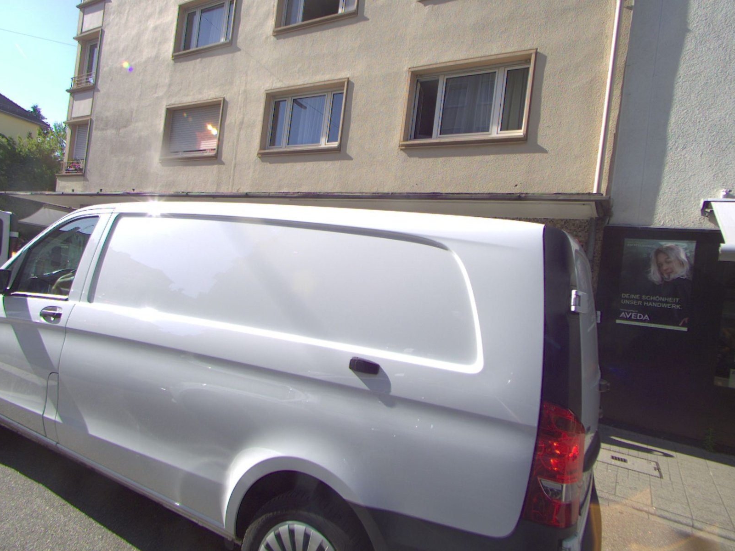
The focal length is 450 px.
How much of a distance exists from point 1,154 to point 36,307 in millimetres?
48113

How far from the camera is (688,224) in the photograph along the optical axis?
6.37 metres

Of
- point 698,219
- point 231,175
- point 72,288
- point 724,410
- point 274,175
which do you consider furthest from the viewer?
point 231,175

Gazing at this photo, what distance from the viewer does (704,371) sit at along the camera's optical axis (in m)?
6.06

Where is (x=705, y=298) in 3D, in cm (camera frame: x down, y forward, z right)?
(30, 614, 449)

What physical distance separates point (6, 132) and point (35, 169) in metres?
8.19

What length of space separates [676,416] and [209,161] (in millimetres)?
10733

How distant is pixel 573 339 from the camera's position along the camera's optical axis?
4.94ft

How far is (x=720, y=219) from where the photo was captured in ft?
20.2

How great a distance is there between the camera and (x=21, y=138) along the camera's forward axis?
40335mm

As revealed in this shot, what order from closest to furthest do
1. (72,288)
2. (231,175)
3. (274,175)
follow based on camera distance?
(72,288)
(274,175)
(231,175)

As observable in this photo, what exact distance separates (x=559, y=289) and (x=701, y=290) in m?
6.04

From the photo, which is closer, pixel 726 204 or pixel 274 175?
pixel 726 204

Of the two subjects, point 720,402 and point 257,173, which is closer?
point 720,402

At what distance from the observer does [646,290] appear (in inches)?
257

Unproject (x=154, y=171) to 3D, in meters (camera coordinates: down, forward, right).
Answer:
(-2.77, 12.50, -5.91)

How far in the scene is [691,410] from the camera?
609cm

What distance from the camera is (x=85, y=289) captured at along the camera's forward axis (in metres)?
2.75

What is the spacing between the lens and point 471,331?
1.65 m

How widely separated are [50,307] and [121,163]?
1222 cm

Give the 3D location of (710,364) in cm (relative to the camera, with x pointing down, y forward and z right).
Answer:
(114, 605, 452)

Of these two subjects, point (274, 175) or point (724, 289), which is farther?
point (274, 175)

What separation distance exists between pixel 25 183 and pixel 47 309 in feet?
160
